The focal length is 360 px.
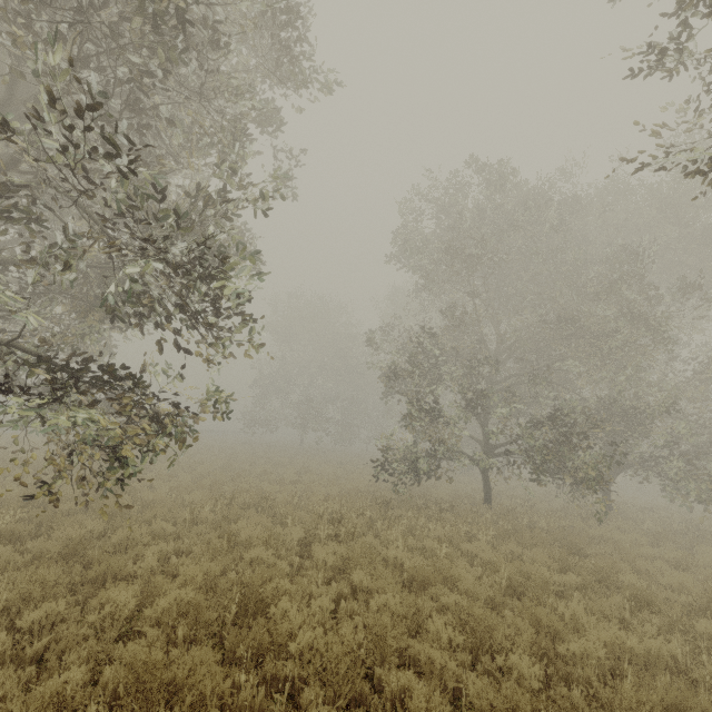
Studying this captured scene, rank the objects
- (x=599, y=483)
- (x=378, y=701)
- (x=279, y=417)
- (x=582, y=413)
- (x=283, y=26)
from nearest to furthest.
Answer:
(x=378, y=701) < (x=283, y=26) < (x=599, y=483) < (x=582, y=413) < (x=279, y=417)

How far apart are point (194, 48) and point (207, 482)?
13063 millimetres

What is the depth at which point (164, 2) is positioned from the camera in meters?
3.89

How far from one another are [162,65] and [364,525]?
10.2 meters

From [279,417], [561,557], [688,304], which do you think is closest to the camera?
[561,557]

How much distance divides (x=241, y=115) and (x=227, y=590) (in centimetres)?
838

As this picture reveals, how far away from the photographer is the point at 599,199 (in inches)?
666

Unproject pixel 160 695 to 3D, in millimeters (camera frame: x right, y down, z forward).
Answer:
(-1773, 3086, 3232)

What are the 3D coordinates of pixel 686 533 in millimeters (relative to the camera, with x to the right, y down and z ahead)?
(12413, 6655, 13352)

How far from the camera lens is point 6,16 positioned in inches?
171

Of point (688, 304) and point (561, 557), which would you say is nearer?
point (561, 557)

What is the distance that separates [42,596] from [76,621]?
1.83 feet

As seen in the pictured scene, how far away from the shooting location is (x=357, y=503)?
1227 cm

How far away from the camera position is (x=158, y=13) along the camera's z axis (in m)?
3.99

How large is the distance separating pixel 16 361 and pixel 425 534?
362 inches

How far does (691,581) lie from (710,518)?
1471cm

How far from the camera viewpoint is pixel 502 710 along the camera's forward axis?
3768mm

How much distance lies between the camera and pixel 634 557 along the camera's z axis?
30.6 feet

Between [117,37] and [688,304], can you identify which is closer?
[117,37]

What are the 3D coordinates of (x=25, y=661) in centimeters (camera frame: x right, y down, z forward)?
(-369, 340, 397)

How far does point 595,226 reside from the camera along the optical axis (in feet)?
55.2

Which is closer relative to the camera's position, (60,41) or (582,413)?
(60,41)

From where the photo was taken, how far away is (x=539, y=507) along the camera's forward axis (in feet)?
53.0
